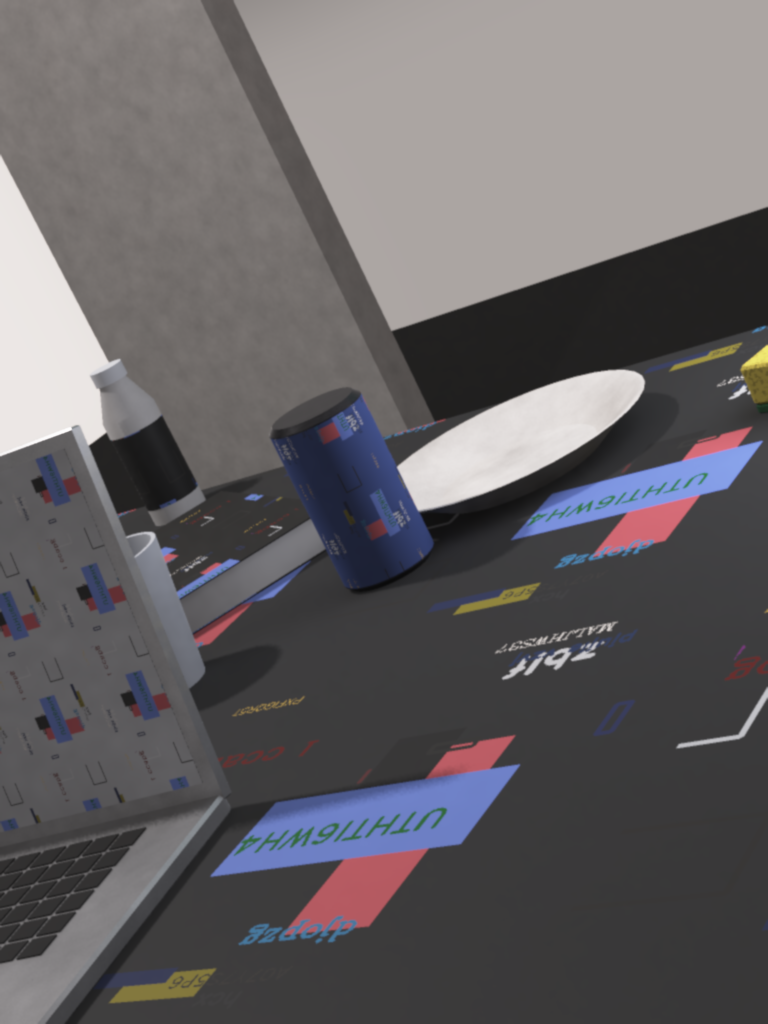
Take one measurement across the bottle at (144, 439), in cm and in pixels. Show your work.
Physical size ≈ 4.8 cm
Endpoints: (118, 453), (168, 427)
Size in pixels = sqrt((168 - 118)^2 + (453 - 427)^2) = 56 px
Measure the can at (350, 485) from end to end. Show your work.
Physical size ≈ 13.2 cm
Endpoints: (308, 400), (397, 580)
Size in pixels = sqrt((397 - 308)^2 + (580 - 400)^2) = 201 px
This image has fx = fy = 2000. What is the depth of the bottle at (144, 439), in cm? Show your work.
Distance = focal length * physical size / size in pixels = 2000 * 4.8 / 56 = 171.4 cm
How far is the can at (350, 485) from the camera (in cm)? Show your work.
Distance = focal length * physical size / size in pixels = 2000 * 13.2 / 201 = 131.3 cm
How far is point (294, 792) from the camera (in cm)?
105.5
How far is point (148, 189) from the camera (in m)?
4.531
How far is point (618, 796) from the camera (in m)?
0.882
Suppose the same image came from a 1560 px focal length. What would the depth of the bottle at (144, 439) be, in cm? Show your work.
Distance = focal length * physical size / size in pixels = 1560 * 4.8 / 56 = 133.7 cm
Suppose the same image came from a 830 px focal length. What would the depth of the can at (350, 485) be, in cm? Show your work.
Distance = focal length * physical size / size in pixels = 830 * 13.2 / 201 = 54.5 cm
